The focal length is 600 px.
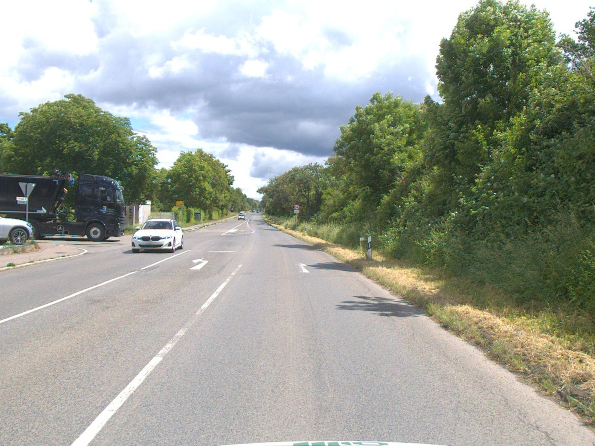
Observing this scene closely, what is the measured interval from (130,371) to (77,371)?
0.50 m

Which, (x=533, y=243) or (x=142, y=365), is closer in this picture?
(x=142, y=365)

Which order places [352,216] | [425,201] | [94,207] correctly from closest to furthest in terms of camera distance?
1. [425,201]
2. [94,207]
3. [352,216]

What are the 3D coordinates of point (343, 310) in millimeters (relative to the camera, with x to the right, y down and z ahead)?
(789, 1431, 10284)

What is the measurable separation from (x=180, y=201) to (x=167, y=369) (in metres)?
72.3

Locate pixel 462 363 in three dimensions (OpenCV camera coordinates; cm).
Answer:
(182, 149, 663)

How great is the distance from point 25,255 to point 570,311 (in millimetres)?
19670

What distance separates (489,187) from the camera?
1496 cm

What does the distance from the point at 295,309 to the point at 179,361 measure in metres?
3.87

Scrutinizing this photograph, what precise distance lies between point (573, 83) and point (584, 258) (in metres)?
7.88

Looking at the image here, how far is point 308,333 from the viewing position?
26.4 feet

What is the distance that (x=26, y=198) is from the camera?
2863 centimetres

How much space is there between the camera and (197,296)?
11.6 metres

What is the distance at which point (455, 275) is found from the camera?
14993 millimetres

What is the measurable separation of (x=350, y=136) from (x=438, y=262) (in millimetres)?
19558

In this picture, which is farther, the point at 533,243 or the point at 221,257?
the point at 221,257

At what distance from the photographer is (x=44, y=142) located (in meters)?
45.1

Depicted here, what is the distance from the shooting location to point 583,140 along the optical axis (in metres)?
11.0

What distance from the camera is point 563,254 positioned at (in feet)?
32.1

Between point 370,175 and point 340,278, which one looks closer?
point 340,278

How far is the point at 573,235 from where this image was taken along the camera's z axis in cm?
966

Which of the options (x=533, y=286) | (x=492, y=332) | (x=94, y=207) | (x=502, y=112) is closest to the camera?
(x=492, y=332)

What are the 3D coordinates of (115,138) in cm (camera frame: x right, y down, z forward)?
(-1366, -605, 4529)
